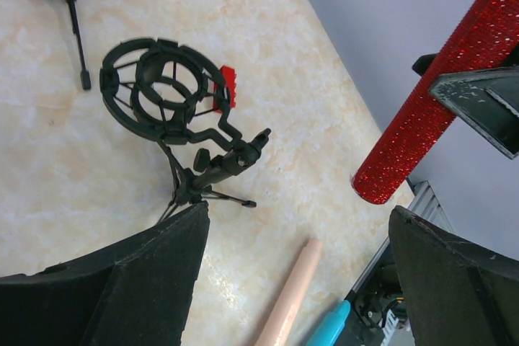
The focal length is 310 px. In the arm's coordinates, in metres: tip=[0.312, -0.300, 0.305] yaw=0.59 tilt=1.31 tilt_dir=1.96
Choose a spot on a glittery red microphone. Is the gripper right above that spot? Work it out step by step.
Glittery red microphone: pixel (497, 21)
Going straight down, the gripper lands at: (149, 261)
Gap right in the picture ≈ 0.099 m
Gap up in the picture ≈ 0.120 m
Picture right, in the arm's axes = (cos(yaw), sin(yaw)) = (cos(0.59), sin(0.59)) = (0.831, 0.556)
Picture up, in the arm's axes = (-sin(yaw), cos(yaw)) = (-0.556, 0.831)
Move = gap right × picture right + gap up × picture up = 0.099 × (0.831, 0.556) + 0.120 × (-0.556, 0.831) = (0.016, 0.155) m
Target = tip + move = (0.312, -0.300) + (0.016, 0.155) = (0.328, -0.145) m
Length of the move = √(0.016² + 0.155²) = 0.156 m
Lined up (within 0.02 m)? 0.156 ≥ 0.02, so no
